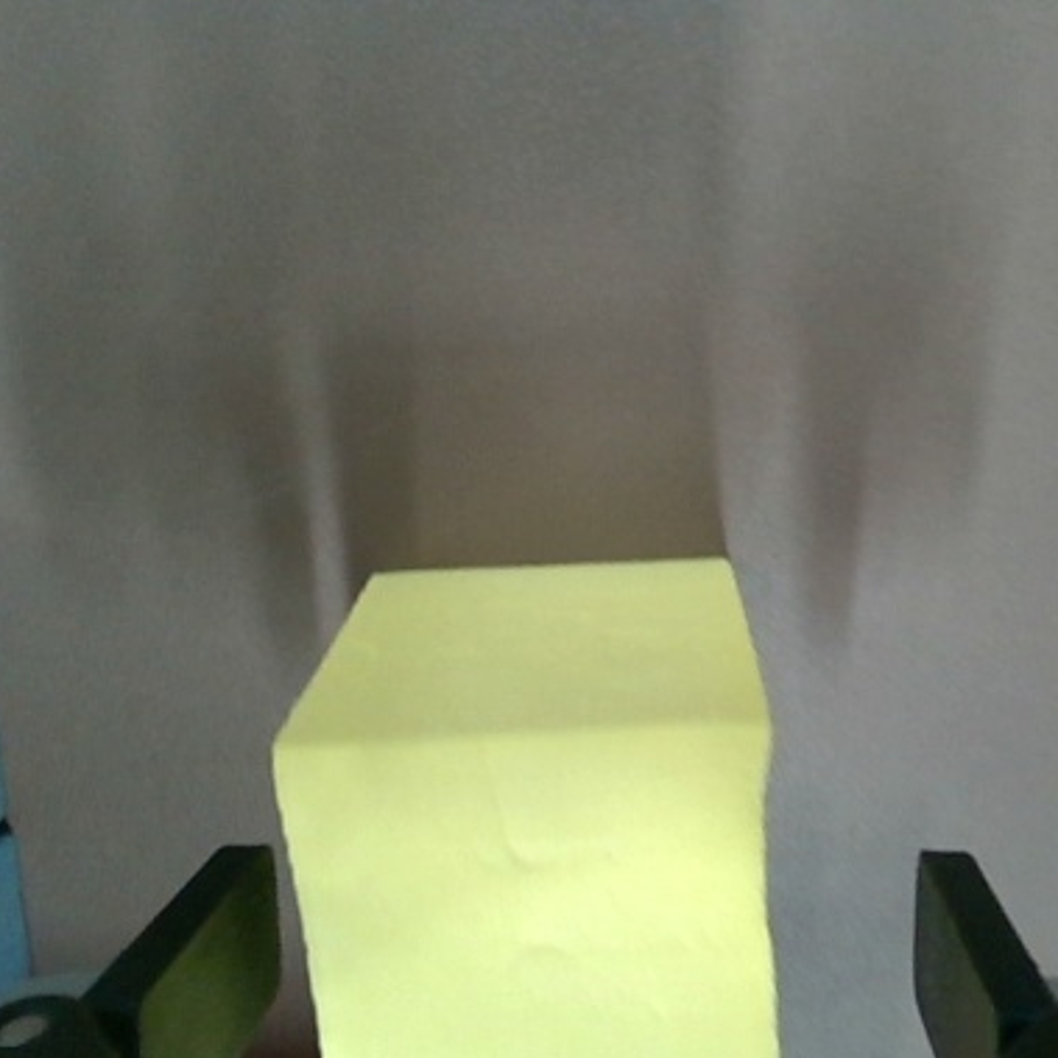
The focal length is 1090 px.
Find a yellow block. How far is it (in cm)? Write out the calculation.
Position in the image: (523, 755)
Endpoints: (292, 854), (760, 834)
Size in the image = √((760 - 292)² + (854 - 834)²) = 468 px
Real size ≈ 5.7 cm
Depth = focal length · real size / size in the image = 1090 · 5.7 / 468 = 13.3 cm
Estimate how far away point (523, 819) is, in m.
0.131
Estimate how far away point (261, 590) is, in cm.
18.7
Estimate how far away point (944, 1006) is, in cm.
13.4
